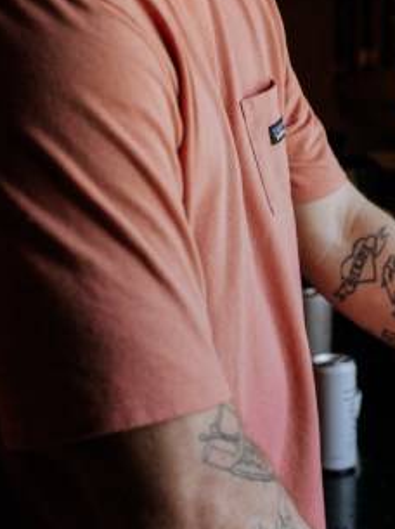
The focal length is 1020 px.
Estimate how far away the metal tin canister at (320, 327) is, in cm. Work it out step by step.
Opposite edges: (311, 287), (319, 355)
Actual size ≈ 12.9 cm
Size in the image = √((319 − 311)² + (355 − 287)²) = 68 px
Distance from the camera = focal length × actual size / size in the image = 1020 × 12.9 / 68 = 193.5 cm
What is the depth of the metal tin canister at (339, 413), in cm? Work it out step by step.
Opposite edges: (332, 352), (344, 474)
Actual size ≈ 18.4 cm
Size in the image = √((344 − 332)² + (474 − 352)²) = 123 px
Distance from the camera = focal length × actual size / size in the image = 1020 × 18.4 / 123 = 152.6 cm
